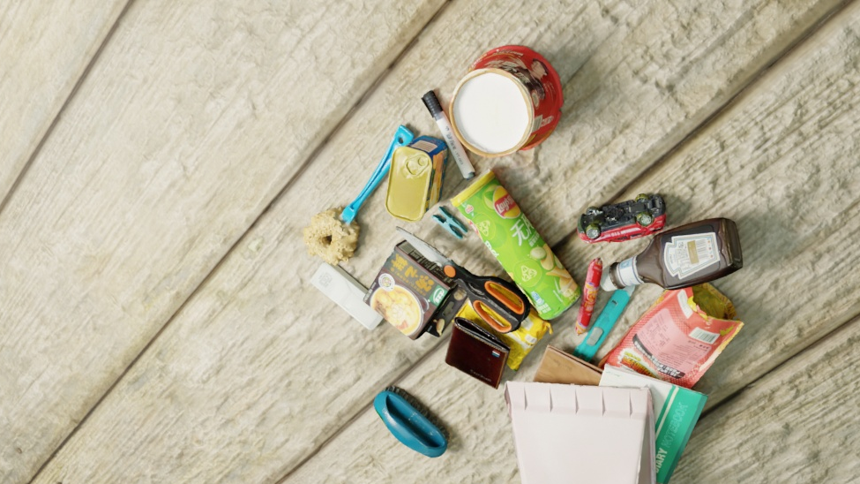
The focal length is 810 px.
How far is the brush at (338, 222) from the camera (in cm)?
117.7
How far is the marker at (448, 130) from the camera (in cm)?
111.1
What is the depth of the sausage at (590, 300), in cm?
113.3
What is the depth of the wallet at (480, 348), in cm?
121.0
